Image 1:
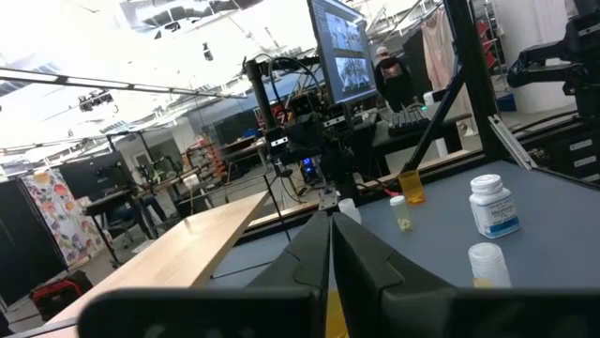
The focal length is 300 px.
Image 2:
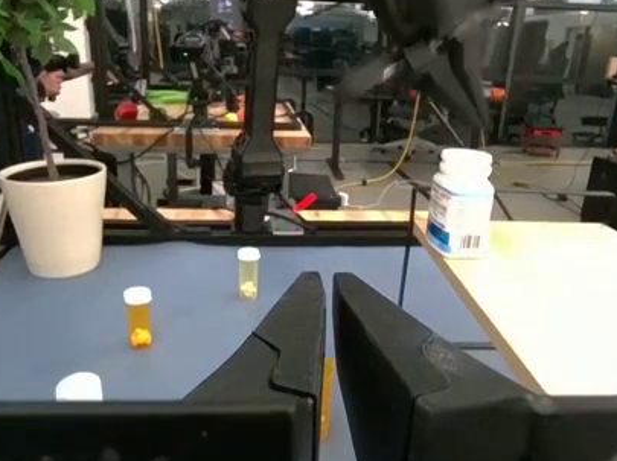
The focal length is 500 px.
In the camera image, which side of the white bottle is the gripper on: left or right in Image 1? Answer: left
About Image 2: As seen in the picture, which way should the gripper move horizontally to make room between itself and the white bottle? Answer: left
